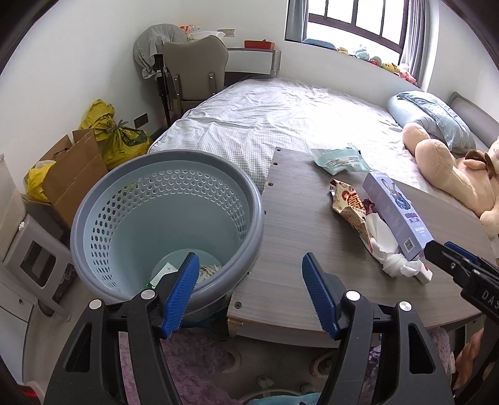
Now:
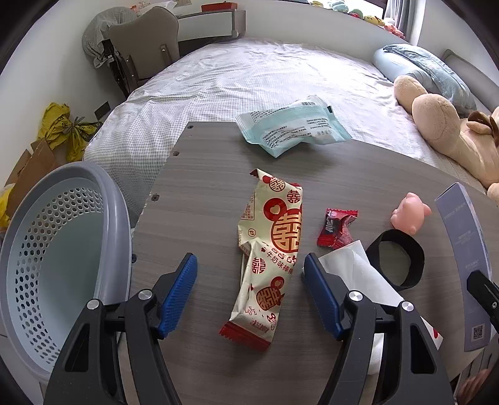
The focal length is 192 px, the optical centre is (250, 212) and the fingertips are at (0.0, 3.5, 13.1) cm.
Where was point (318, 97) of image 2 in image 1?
[353, 144]
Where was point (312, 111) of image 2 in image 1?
[351, 152]
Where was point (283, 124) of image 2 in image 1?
[337, 158]
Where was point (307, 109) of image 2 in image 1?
[349, 151]
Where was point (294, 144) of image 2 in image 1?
[342, 169]
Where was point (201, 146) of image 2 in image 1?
[289, 163]
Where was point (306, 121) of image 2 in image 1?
[348, 158]
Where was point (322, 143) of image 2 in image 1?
[355, 170]
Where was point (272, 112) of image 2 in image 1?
[331, 150]
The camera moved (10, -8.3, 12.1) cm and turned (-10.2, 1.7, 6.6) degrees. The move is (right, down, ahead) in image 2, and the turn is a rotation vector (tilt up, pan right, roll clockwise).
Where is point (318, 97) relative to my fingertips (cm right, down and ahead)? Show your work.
In image 1: (353, 144)
Lens distortion: too large to triangulate
Depth ≈ 19.2 cm
Right of the camera ≈ 8.2 cm
Down from the camera ≈ -14.0 cm
From the fingertips = (right, down, depth) - fingertips = (8.2, -14.0, 19.2) - (0.0, 3.5, 13.1) = (8.2, -17.5, 6.1) cm
Would closing now pinch that exact spot? no
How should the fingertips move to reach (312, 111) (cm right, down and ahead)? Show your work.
In image 1: (351, 152)
Lens distortion: too large to triangulate
Depth ≈ 17.3 cm
Right of the camera ≈ 6.5 cm
Down from the camera ≈ -10.6 cm
From the fingertips = (right, down, depth) - fingertips = (6.5, -10.6, 17.3) - (0.0, 3.5, 13.1) = (6.5, -14.1, 4.2) cm
Would closing now pinch that exact spot? no
